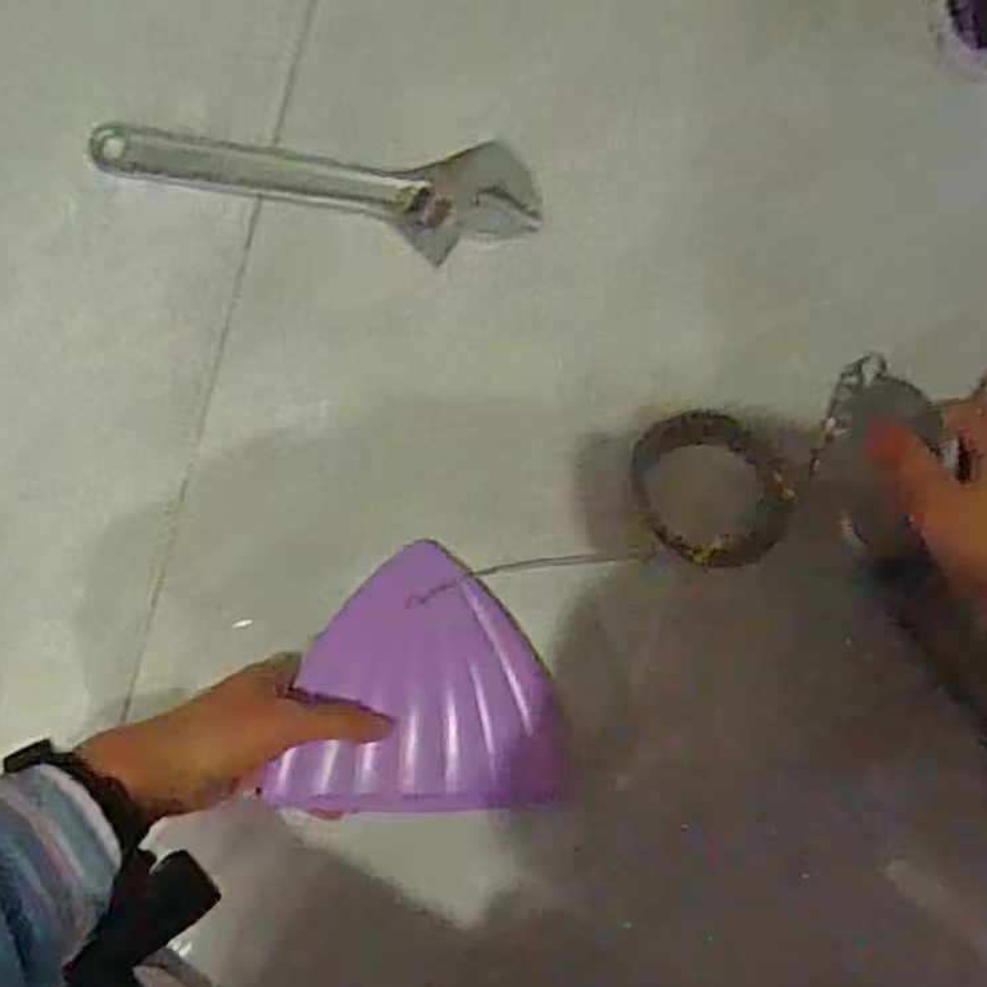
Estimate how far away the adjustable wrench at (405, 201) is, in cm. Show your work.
Edges: (96, 167), (538, 187)
Actual size across the line of sight: about 24.1 cm
Size in the image = sqrt((538 - 96)^2 + (187 - 167)^2) = 442 px
Focal length: about 920 px
Depth = focal length * actual size / size in the image = 920 * 24.1 / 442 = 50.2 cm
